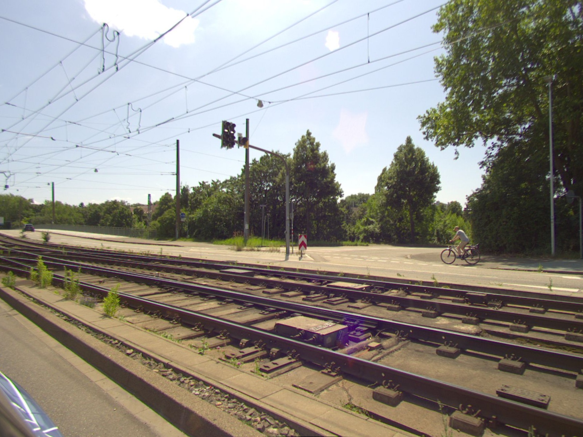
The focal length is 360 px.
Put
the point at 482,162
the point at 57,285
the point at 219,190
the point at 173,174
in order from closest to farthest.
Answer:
the point at 57,285
the point at 482,162
the point at 173,174
the point at 219,190

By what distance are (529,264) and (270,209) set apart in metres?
30.4

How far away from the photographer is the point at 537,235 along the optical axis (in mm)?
18787

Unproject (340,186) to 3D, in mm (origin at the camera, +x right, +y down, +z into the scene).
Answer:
(5600, -3512, 41413)

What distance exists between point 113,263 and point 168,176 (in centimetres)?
3033

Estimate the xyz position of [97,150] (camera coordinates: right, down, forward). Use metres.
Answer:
(-10.60, -3.64, 20.49)

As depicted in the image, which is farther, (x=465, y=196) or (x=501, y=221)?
(x=465, y=196)

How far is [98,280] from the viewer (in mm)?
10658

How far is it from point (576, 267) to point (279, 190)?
30299 mm

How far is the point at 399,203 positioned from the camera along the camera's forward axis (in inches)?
1607

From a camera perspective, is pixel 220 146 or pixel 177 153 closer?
pixel 220 146

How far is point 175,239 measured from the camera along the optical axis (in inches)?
1691

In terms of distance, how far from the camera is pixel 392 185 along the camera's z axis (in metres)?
40.3

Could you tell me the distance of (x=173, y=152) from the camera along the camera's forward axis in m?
43.7

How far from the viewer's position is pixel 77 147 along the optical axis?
19.5 metres

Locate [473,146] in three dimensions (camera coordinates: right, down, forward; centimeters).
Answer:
(1366, -526, 2657)

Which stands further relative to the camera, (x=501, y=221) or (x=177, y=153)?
(x=177, y=153)

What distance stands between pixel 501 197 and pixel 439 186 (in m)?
21.5

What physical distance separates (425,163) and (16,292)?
38425 mm

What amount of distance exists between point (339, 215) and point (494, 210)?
23.8 m

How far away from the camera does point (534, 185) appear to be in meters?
24.8

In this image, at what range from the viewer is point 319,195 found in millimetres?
38722

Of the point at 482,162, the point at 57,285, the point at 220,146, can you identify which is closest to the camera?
the point at 57,285
